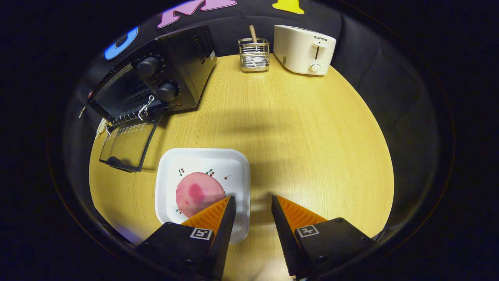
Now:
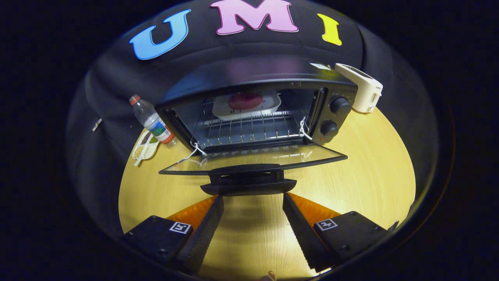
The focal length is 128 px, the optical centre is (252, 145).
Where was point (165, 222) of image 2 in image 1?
on the gripper
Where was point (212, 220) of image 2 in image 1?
on the gripper
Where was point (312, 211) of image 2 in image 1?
on the gripper
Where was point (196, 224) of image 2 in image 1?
on the gripper
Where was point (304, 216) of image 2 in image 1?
on the gripper
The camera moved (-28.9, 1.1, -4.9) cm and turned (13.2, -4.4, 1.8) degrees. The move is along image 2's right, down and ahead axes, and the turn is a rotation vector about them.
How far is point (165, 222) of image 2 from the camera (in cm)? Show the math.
In image 1: it moves with the camera, so can't triangulate
Depth by eye ≈ 6.3 cm
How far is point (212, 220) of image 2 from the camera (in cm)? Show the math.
In image 1: it moves with the camera, so can't triangulate
Depth by eye ≈ 9.7 cm
